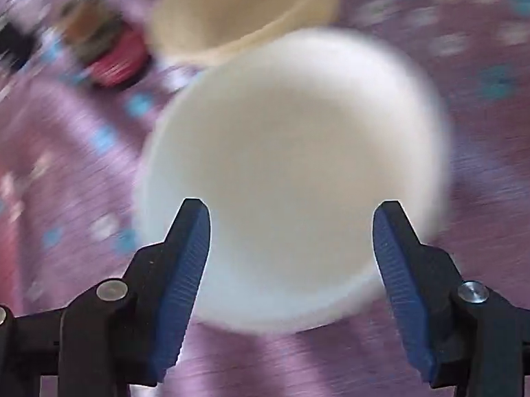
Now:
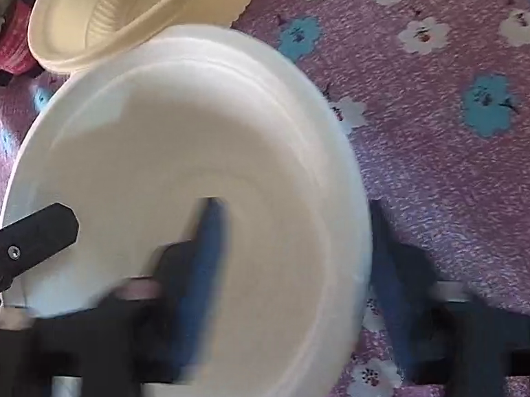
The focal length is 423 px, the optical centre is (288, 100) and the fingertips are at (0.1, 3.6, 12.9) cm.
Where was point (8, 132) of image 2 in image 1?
[105, 132]
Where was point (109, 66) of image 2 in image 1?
[247, 59]
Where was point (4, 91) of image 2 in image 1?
[99, 98]
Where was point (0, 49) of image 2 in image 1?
[107, 58]
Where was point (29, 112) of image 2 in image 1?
[126, 115]
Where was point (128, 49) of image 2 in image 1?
[256, 48]
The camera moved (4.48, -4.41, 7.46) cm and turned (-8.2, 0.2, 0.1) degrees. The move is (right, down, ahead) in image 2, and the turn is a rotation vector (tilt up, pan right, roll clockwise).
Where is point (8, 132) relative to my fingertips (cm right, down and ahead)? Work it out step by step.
In image 1: (105, 132)
Lens distortion: too large to triangulate
Depth by eye ≈ 25.4 cm
Right of the camera ≈ -20.1 cm
Down from the camera ≈ 2.3 cm
From the fingertips = (right, down, depth) - fingertips = (-20.1, 2.3, 25.4) - (0.1, 3.6, 12.9) = (-20.2, -1.3, 12.5) cm
Between the fingers? no
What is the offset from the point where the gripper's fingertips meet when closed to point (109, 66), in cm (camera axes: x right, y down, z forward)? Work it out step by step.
In image 1: (247, 59)
Lens distortion: too large to triangulate
Depth by eye ≈ 15.7 cm
Right of the camera ≈ -7.1 cm
Down from the camera ≈ -1.3 cm
From the fingertips = (right, down, depth) - fingertips = (-7.1, -1.3, 15.7) - (0.1, 3.6, 12.9) = (-7.2, -4.9, 2.8) cm
Between the fingers? no
